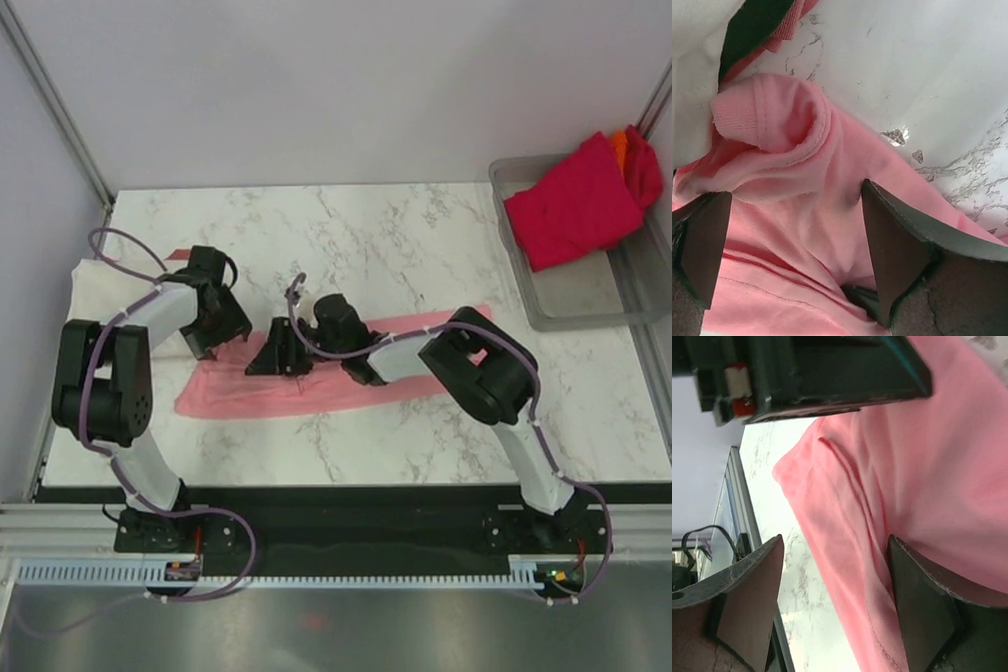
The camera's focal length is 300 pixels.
Q: Estimate depth: the bunched pink cloth located at (801, 167).
Options: 10.0 inches | 5.2 inches | 19.4 inches | 2.7 inches
A: 5.2 inches
